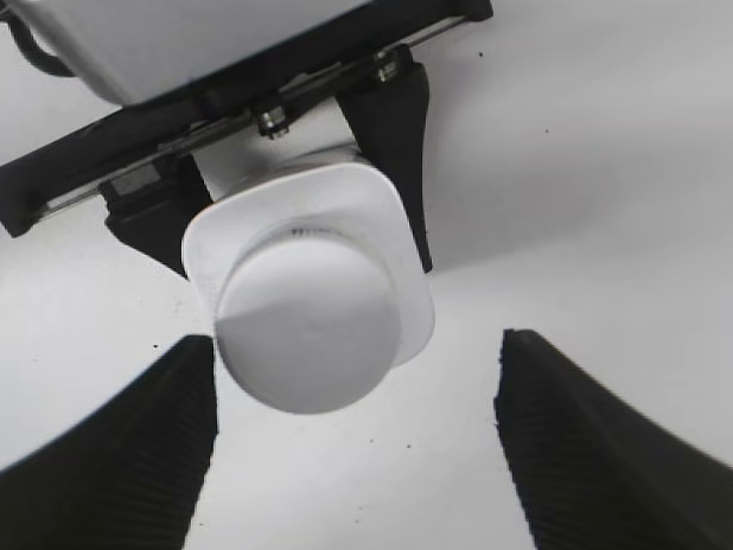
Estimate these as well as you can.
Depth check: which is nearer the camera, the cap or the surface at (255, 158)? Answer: cap
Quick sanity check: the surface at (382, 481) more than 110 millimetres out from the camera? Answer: yep
